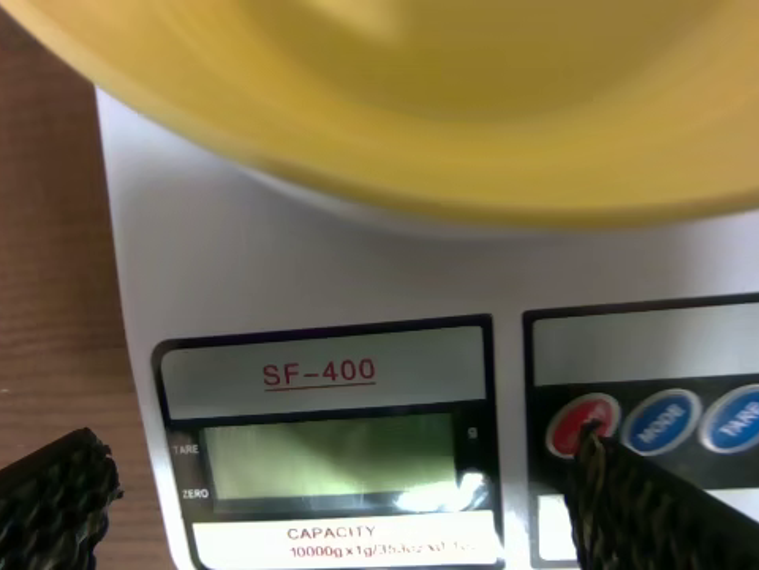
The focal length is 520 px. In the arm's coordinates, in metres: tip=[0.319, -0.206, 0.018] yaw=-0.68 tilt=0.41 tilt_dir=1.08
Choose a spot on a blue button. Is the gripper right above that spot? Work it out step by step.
Blue button: pixel (742, 420)
Going straight down, the gripper lands at: (343, 449)
Offset right in the image ~ 0.076 m
Offset up in the image ~ 0.009 m
Image right, in the arm's axes = (cos(yaw), sin(yaw)) = (cos(-0.68), sin(-0.68)) = (0.778, -0.629)
Image up, in the arm's axes = (-sin(yaw), cos(yaw)) = (0.629, 0.778)
Move = offset right * image right + offset up * image up = 0.076 * (0.778, -0.629) + 0.009 * (0.629, 0.778) = (0.065, -0.041) m
Goal = tip + move = (0.319, -0.206) + (0.065, -0.041) = (0.384, -0.247) m
Length of the move = sqrt(0.065**2 + (-0.041)**2) = 0.077 m
Lined up (within 0.02 m)? 0.077 >= 0.02, so no
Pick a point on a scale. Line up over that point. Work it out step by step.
Scale: pixel (377, 371)
Going straight down, the gripper lands at: (343, 449)
Offset right in the image ~ 0.007 m
Offset up in the image ~ 0.017 m
Image right, in the arm's axes = (cos(yaw), sin(yaw)) = (cos(-0.68), sin(-0.68)) = (0.778, -0.629)
Image up, in the arm's axes = (-sin(yaw), cos(yaw)) = (0.629, 0.778)
Move = offset right * image right + offset up * image up = 0.007 * (0.778, -0.629) + 0.017 * (0.629, 0.778) = (0.016, 0.009) m
Goal = tip + move = (0.319, -0.206) + (0.016, 0.009) = (0.335, -0.197) m
Length of the move = sqrt(0.016**2 + 0.009**2) = 0.018 m
Already lined up (within 0.02 m)? 0.018 < 0.02, so yes
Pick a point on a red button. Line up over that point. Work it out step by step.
Red button: pixel (595, 406)
Going straight down, the gripper lands at: (343, 449)
Offset right in the image ~ 0.049 m
Offset up in the image ~ 0.011 m
Image right, in the arm's axes = (cos(yaw), sin(yaw)) = (cos(-0.68), sin(-0.68)) = (0.778, -0.629)
Image up, in the arm's axes = (-sin(yaw), cos(yaw)) = (0.629, 0.778)
Move = offset right * image right + offset up * image up = 0.049 * (0.778, -0.629) + 0.011 * (0.629, 0.778) = (0.045, -0.022) m
Goal = tip + move = (0.319, -0.206) + (0.045, -0.022) = (0.364, -0.228) m
Length of the move = sqrt(0.045**2 + (-0.022)**2) = 0.050 m
Already lined up (within 0.02 m)? 0.050 >= 0.02, so no
